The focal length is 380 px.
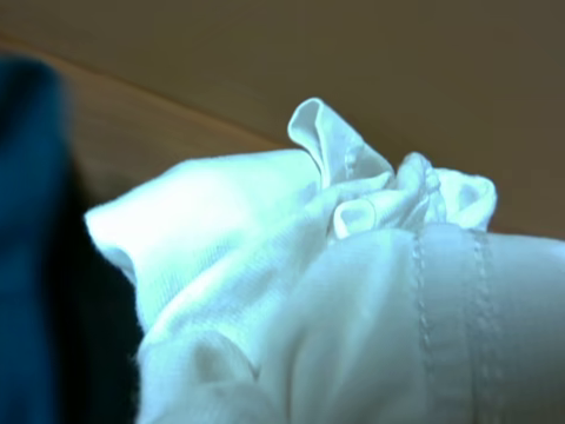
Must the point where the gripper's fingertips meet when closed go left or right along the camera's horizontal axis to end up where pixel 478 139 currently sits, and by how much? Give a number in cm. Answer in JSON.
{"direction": "right", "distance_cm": 18.7}

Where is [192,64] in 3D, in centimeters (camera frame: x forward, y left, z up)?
(36.6, 8.7, 14.3)

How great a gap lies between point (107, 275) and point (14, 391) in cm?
9.2

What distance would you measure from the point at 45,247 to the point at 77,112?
0.211 metres

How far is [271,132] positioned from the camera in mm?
424

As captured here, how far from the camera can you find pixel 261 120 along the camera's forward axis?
410 mm

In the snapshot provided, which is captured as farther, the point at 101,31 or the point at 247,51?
the point at 101,31

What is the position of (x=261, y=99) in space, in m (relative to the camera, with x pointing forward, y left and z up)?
(0.382, 0.021, 0.112)

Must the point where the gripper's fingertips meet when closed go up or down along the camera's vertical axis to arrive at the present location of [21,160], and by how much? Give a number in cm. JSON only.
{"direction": "up", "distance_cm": 6.5}

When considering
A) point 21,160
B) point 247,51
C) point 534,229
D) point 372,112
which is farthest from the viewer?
point 534,229

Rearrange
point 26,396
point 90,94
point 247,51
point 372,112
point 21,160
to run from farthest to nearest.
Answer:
point 90,94, point 372,112, point 247,51, point 21,160, point 26,396

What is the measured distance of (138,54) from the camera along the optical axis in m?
0.373

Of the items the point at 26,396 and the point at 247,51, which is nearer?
the point at 26,396

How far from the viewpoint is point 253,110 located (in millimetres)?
398

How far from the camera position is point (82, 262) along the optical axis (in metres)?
0.260

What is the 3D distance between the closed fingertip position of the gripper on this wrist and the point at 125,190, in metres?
0.306

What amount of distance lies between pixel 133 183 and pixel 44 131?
0.137 m

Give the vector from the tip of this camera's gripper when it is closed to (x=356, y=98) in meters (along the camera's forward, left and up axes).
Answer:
(0.259, -0.072, 0.138)

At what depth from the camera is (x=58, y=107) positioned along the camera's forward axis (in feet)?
0.749

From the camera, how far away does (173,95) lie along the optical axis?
40.9 cm

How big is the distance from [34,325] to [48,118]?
0.123 meters

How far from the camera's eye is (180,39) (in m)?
0.349

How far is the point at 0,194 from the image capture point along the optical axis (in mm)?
212

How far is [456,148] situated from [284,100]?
0.174 m

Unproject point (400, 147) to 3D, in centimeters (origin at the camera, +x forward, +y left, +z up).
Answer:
(39.7, -12.1, 6.6)

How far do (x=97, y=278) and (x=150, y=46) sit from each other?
229 mm

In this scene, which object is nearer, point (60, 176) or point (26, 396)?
point (26, 396)
